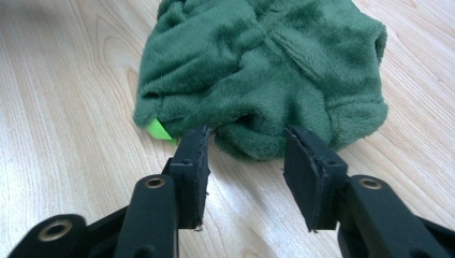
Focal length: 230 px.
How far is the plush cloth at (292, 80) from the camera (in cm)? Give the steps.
Actual size ≈ 13.7 cm
Opposite edges: (140, 80), (379, 80)
Size in pixels = 379 - 140 = 239 px
Depth = focal length * actual size / size in pixels = 230 * 13.7 / 239 = 13.2 cm
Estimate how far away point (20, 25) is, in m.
0.20
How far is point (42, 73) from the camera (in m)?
0.18
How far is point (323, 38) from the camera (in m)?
0.13
